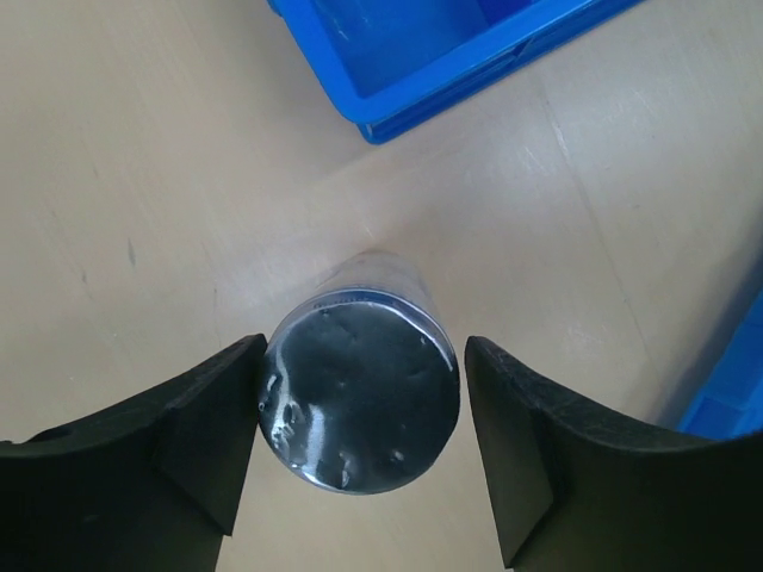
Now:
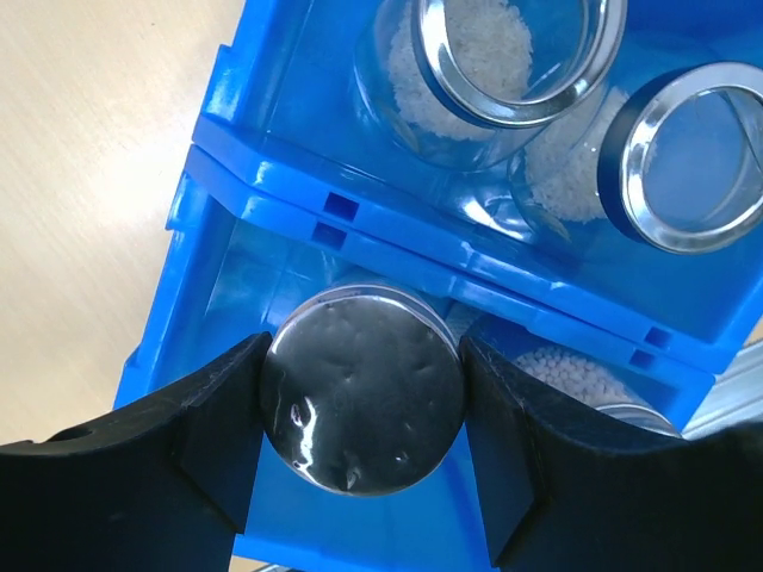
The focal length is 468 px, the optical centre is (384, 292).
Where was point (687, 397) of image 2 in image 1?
out of view
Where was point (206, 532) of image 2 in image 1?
on the gripper
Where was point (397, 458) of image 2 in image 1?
moved
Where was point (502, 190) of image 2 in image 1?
out of view
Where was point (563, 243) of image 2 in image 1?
out of view
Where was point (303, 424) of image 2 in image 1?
moved
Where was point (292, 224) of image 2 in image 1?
out of view
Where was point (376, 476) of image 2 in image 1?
moved
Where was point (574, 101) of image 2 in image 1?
out of view
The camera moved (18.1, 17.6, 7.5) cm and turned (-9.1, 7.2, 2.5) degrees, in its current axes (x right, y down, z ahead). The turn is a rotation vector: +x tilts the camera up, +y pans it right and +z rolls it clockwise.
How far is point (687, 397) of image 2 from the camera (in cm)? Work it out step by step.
In image 1: out of view, so can't triangulate
Estimated depth ~ 19.5 cm
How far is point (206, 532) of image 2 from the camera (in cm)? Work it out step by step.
In image 1: it moves with the camera, so can't triangulate
Estimated depth ~ 9.3 cm
